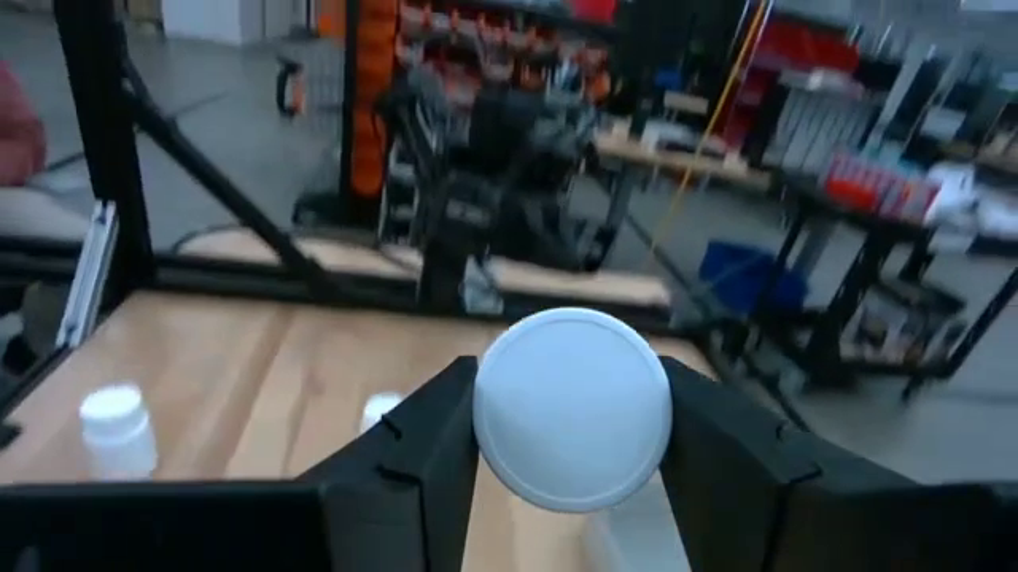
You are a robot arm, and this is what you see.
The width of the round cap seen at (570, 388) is three centimetres.
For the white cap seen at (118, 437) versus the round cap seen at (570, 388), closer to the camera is the round cap.
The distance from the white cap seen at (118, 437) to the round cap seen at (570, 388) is forty-two centimetres.
